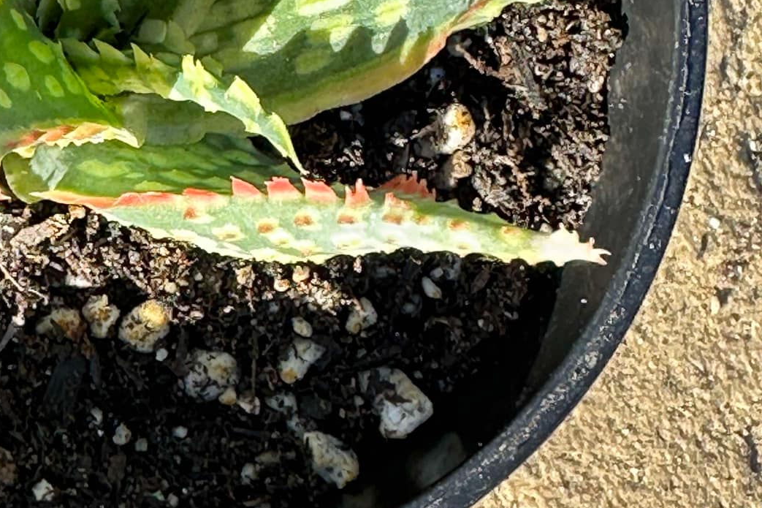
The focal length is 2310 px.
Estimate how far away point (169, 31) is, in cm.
28.2
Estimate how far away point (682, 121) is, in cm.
31.6
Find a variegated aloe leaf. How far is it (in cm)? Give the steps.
Position in the image: (275, 205)
Edge pixels: (5, 164), (602, 254)
Apparent size = √((602 - 5)² + (254 - 164)²) = 604 px
Physical size ≈ 7.0 cm
Depth = focal length · physical size / apparent size = 2310 · 7.0 / 604 = 26.8 cm
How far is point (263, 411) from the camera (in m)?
0.328
